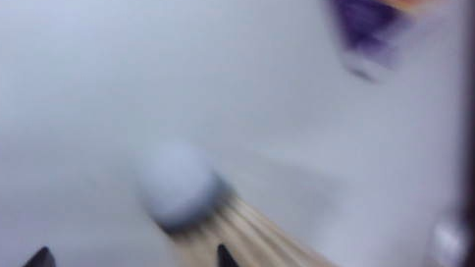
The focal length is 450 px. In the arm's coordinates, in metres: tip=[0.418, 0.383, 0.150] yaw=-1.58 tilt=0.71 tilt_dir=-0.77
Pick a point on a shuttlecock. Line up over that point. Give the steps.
Shuttlecock: at (199, 211)
Where the gripper would land: (66, 182)
Error right in the image ≈ 0.048 m
Error up in the image ≈ -0.017 m
Image right, in the arm's axes = (cos(yaw), sin(yaw)) = (cos(-1.58), sin(-1.58)) = (-0.009, -1.000)
Image up, in the arm's axes = (-sin(yaw), cos(yaw)) = (1.000, -0.009)
Move = error right × image right + error up × image up = 0.048 × (-0.009, -1.000) + (-0.017) × (1.000, -0.009) = (-0.017, -0.048) m
New position = tip + move = (0.418, 0.383) + (-0.017, -0.048) = (0.401, 0.335) m
Length of the move = √((-0.017)² + (-0.048)²) = 0.051 m
Lined up before the move (within 0.02 m)? 0.051 ≥ 0.02, so no
